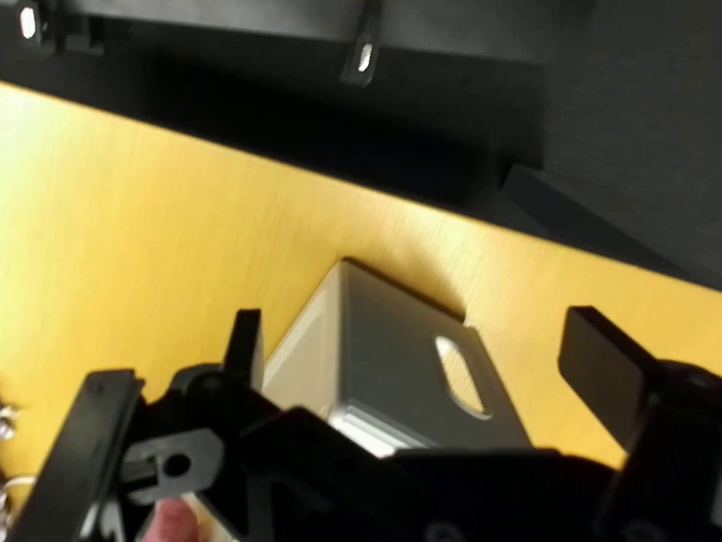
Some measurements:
Is point (x=1, y=397) nearer to the point the photo was taken from than point (x=442, y=42)? No.
What depth would a depth sensor at the camera report for point (x=591, y=105)? [millimetres] 1027 mm.
Give the depth of point (x=404, y=123) relative to the camera. [millimetres] 1027 mm.
Point (x=159, y=92) is how far from the camera? [millimetres] 995 mm.
Is point (x=593, y=158) less than 600 mm out from the lens? No.
Please determine how far apart point (x=593, y=158) and point (x=159, y=92) are. [millimetres] 813 mm.
What is the depth value of point (x=505, y=53)? [millimetres] 419 mm.
